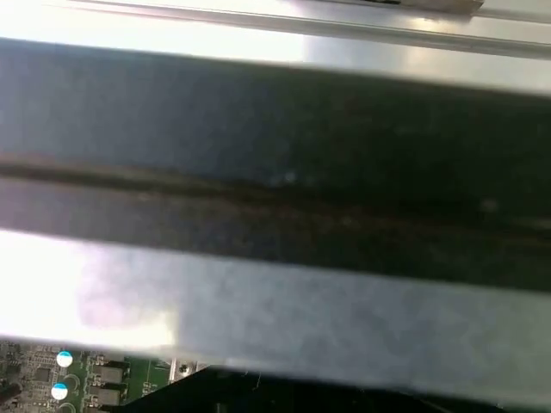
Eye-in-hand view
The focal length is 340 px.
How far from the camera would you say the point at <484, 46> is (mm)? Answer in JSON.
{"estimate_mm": 200}
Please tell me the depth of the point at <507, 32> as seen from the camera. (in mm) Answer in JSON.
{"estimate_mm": 200}
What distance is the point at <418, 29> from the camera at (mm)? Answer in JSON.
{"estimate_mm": 202}
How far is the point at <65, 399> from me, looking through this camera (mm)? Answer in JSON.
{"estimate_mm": 168}
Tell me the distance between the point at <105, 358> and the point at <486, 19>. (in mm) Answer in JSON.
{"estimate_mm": 284}
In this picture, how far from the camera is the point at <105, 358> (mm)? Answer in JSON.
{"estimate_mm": 168}
